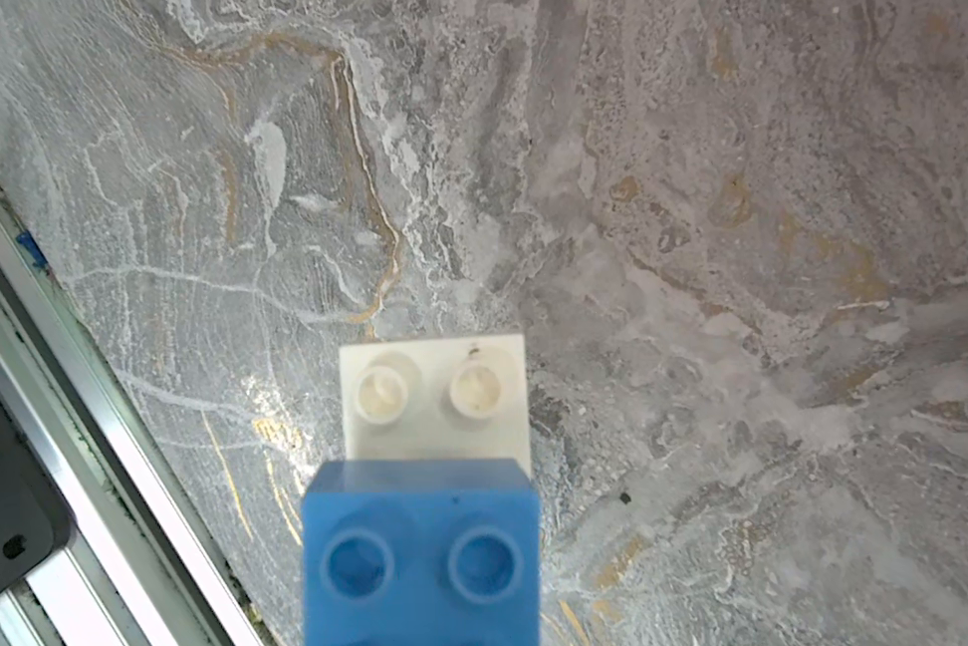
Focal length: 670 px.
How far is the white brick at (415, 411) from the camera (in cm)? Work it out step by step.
Physical size ~ 3.1 cm
Opposite edges: (343, 415), (527, 405)
Apparent size = sqrt((527 - 343)**2 + (415 - 405)**2) = 184 px
Depth = focal length * physical size / apparent size = 670 * 3.1 / 184 = 11.3 cm
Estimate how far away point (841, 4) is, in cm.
20.6
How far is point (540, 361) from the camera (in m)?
0.224
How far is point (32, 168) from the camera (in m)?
0.244
